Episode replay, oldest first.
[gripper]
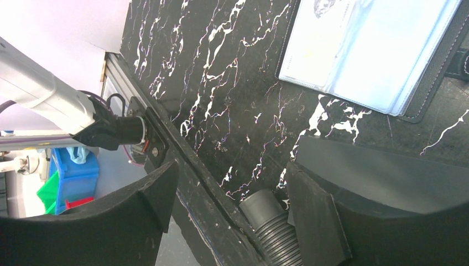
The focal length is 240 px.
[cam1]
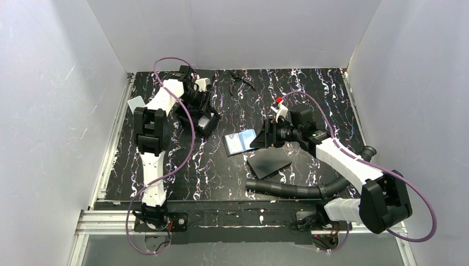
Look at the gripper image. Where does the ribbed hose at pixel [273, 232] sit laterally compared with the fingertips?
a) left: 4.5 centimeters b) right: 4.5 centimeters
b
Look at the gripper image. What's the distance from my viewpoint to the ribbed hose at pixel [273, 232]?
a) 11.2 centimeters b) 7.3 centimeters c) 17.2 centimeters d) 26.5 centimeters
d
